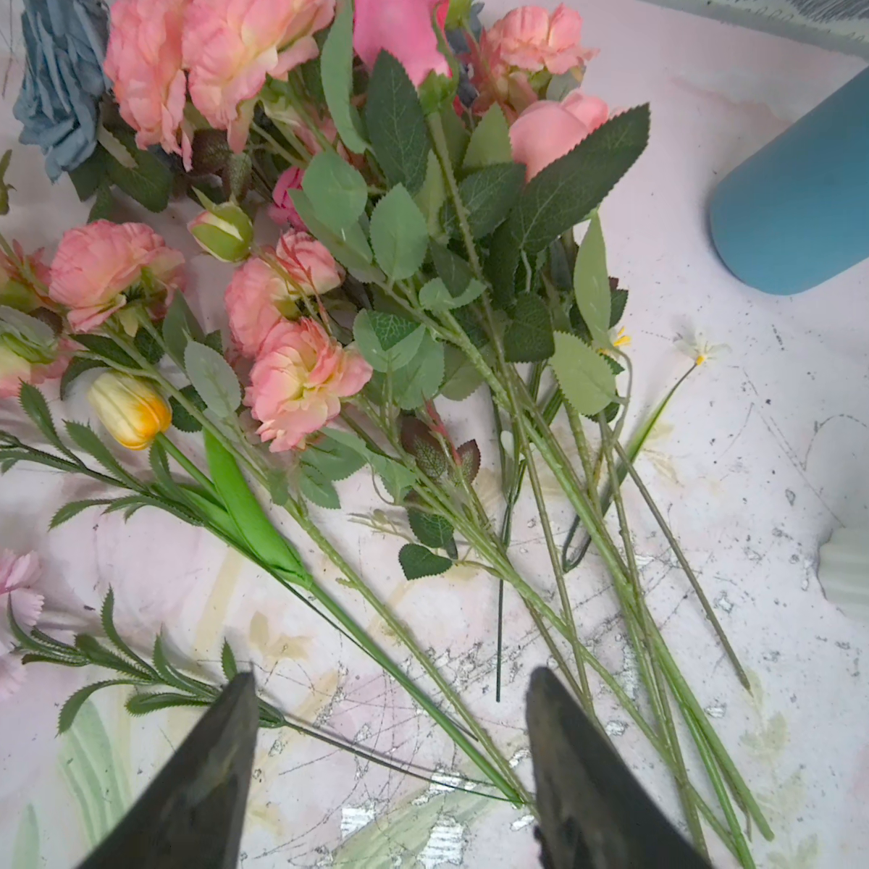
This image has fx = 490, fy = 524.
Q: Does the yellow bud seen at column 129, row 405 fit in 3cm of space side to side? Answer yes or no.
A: No
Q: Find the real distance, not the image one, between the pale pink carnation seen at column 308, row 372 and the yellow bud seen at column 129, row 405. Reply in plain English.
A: A straight line from the pale pink carnation seen at column 308, row 372 to the yellow bud seen at column 129, row 405 would be 10.0cm long.
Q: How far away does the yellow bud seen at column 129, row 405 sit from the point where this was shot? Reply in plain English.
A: The yellow bud seen at column 129, row 405 has a depth from the camera of 26.1cm.
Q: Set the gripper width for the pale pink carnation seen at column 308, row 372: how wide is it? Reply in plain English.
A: The estimated width of the pale pink carnation seen at column 308, row 372 is 5.5cm.
